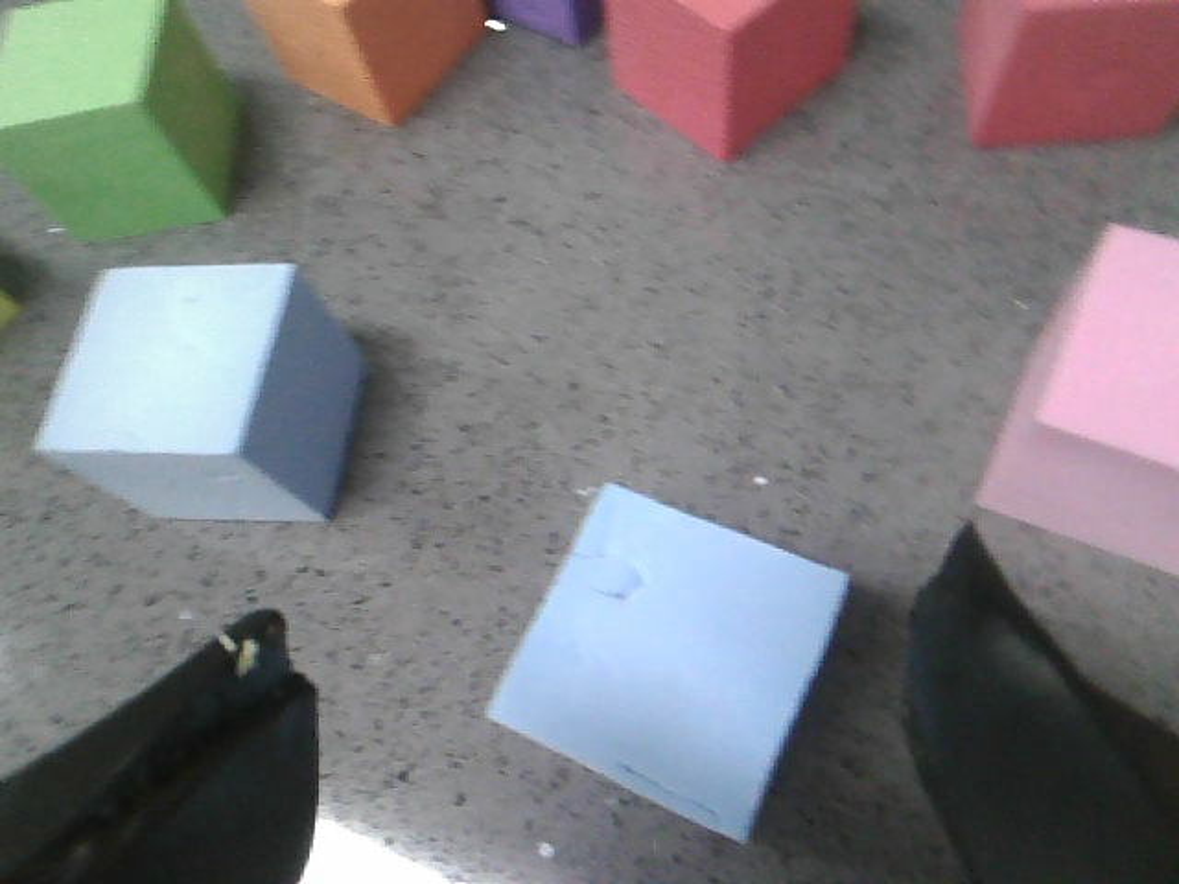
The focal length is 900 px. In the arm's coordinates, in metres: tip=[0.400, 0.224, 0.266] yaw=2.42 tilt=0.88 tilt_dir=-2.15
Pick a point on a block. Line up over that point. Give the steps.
Block: pixel (669, 654)
Where the gripper would land: (675, 766)
Error right in the picture ≈ 0.001 m
Error up in the picture ≈ 0.023 m
Picture right, in the arm's axes = (cos(yaw), sin(yaw)) = (cos(2.42), sin(2.42)) = (-0.751, 0.661)
Picture up, in the arm's axes = (-sin(yaw), cos(yaw)) = (-0.661, -0.751)
Move = error right * picture right + error up * picture up = 0.001 * (-0.751, 0.661) + 0.023 * (-0.661, -0.751) = (-0.016, -0.017) m
Target = tip + move = (0.400, 0.224) + (-0.016, -0.017) = (0.384, 0.207) m
Length of the move = sqrt((-0.016)^2 + (-0.017)^2) = 0.023 m
Lined up to begin with (within 0.02 m)? 0.023 >= 0.02, so no
